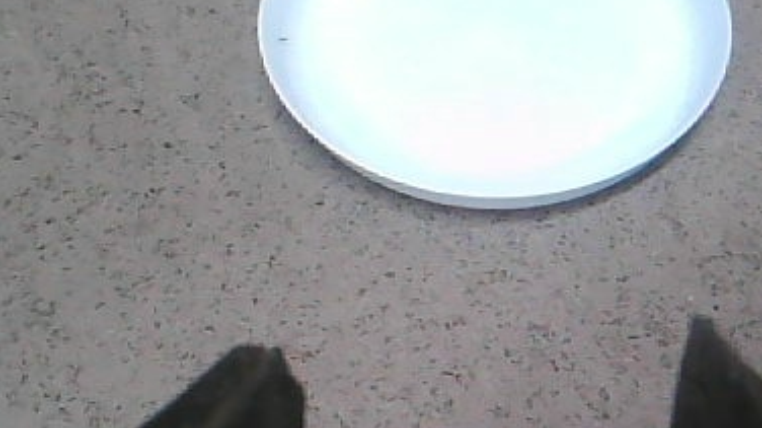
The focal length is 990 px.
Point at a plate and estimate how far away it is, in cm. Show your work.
Location: (495, 33)
Opposite edges: (260, 36), (730, 36)
Size in pixels = 730 - 260 = 470 px
Physical size ≈ 18.2 cm
Distance = focal length * physical size / size in pixels = 990 * 18.2 / 470 = 38.3 cm
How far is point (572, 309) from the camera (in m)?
0.333
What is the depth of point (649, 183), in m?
0.364
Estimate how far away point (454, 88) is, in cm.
38.6
